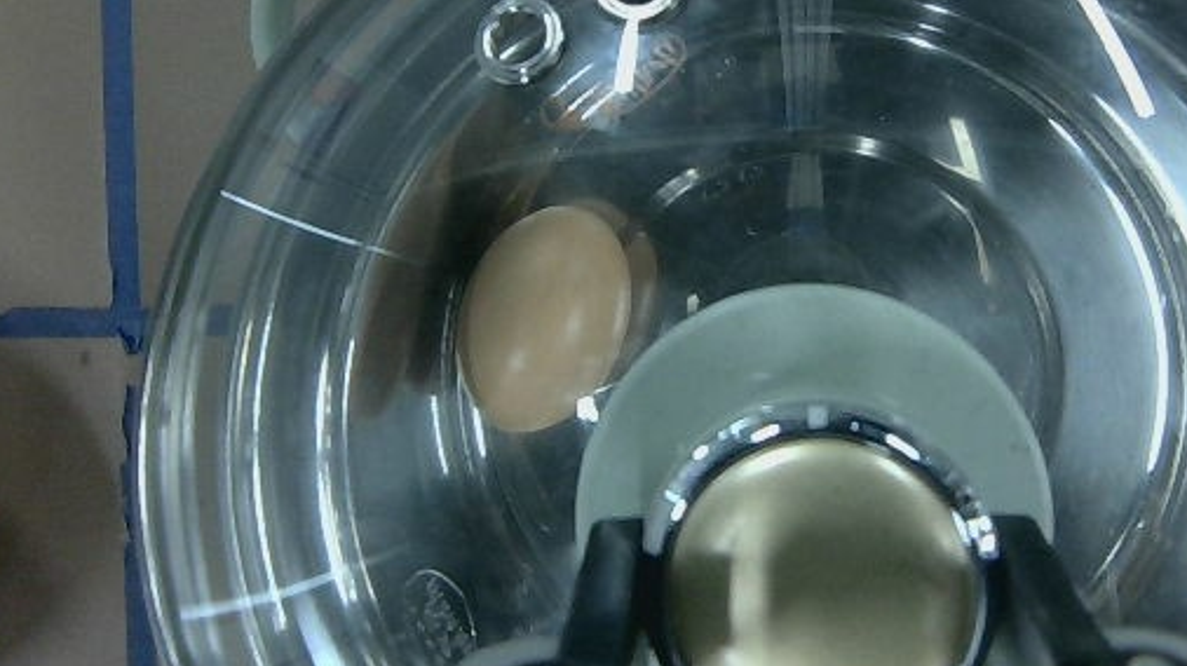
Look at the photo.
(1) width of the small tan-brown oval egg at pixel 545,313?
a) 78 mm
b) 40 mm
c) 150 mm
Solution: b) 40 mm
